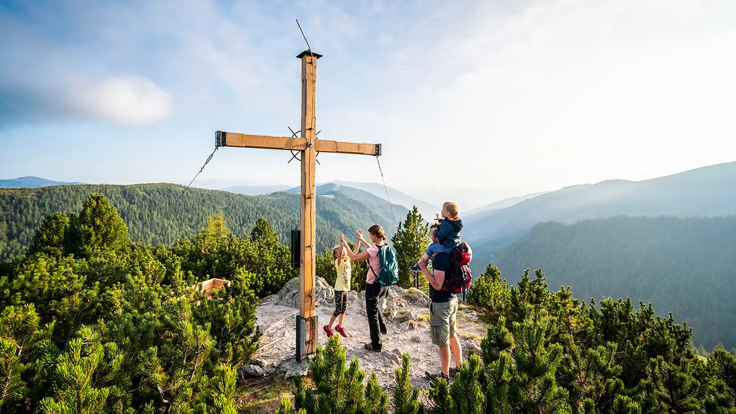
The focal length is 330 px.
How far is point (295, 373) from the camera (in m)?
4.754
